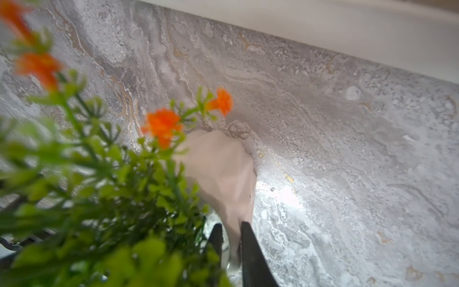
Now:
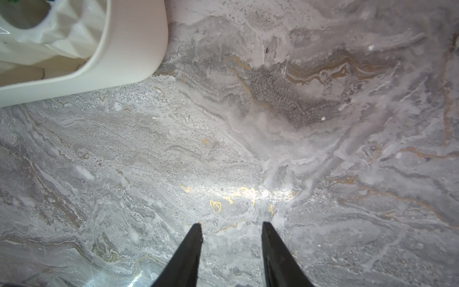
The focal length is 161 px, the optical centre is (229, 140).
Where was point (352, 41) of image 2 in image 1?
out of view
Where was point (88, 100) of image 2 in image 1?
[301, 59]
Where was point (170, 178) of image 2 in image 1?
[368, 218]
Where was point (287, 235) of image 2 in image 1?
out of view
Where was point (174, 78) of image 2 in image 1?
out of view
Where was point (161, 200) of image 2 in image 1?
[333, 235]
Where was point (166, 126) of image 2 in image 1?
[418, 157]
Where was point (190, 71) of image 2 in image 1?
out of view
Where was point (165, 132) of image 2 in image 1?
[410, 163]
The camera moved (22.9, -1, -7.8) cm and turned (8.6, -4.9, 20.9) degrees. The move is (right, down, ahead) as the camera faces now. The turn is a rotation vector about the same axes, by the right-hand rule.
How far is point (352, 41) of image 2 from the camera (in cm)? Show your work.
Match in image 1: out of view, so can't triangulate
Depth ≈ 13.6 cm
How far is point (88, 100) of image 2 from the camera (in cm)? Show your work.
Match in image 1: (301, 59)
Lens distortion: small, but non-square pixels can throw off triangulation
Depth ≈ 20.8 cm
